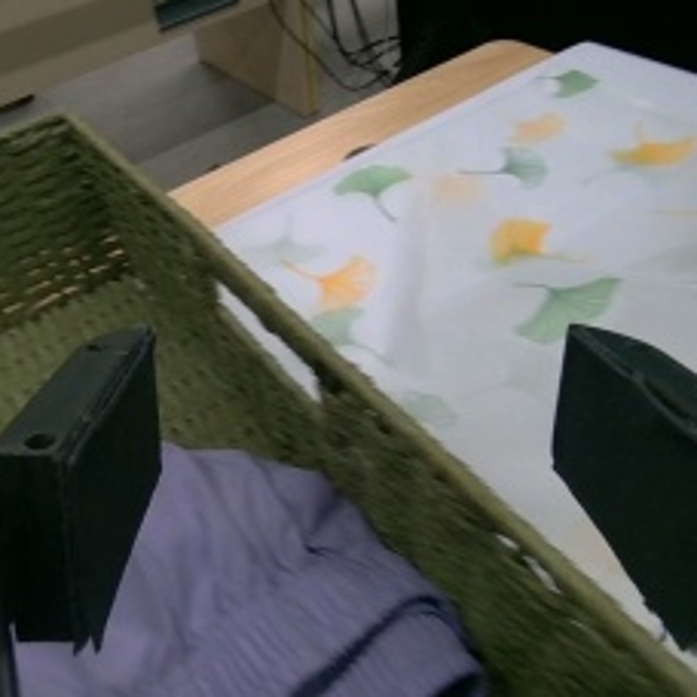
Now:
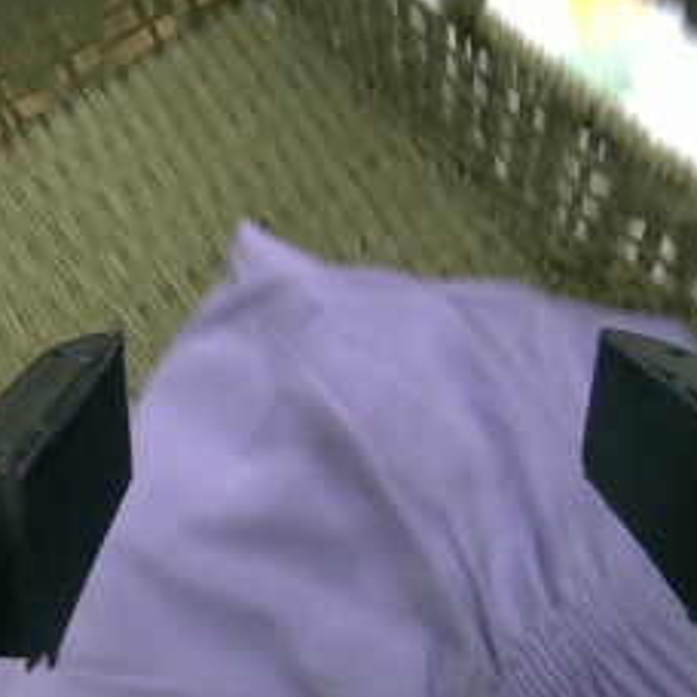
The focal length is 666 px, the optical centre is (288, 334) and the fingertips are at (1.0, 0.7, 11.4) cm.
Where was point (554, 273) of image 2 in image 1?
[285, 451]
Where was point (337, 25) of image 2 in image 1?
[175, 298]
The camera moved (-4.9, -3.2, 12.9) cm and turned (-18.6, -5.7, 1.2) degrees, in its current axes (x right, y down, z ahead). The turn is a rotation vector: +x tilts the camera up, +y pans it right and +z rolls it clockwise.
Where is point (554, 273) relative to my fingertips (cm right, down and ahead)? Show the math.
Same point in image 1: (285, 451)
Lens distortion: small
With the camera's turn undone = (285, 451) rotated by (18.6, 5.7, -1.2) degrees = (352, 232)
Disparity in x = 352 − 554 = -202 px
Pixels from centre = 352 − 288 = 64 px
Depth = (focal length × move right − pixels from centre × move ahead) / disparity = (666 × (-4.9) − 64 × 12.9) / (-202) = (-3263.4 − 825.6) / (-202) = -4089 / (-202) = 20.2 cm
Right of the camera = (x − centre x) × depth / focal length = (554 − 288) × 20.2 / 666 = 8.1 cm
Down from the camera = (y − centre y) × depth / focal length = (273 − 334) × 20.2 / 666 = -1.9 cm
Offset = (right, down, depth) − fingertips = (8.1, -1.9, 20.2) − (1.0, 0.7, 11.4) = (7.1, -2.6, 8.8) cm
Is that point where the fingertips would close? no
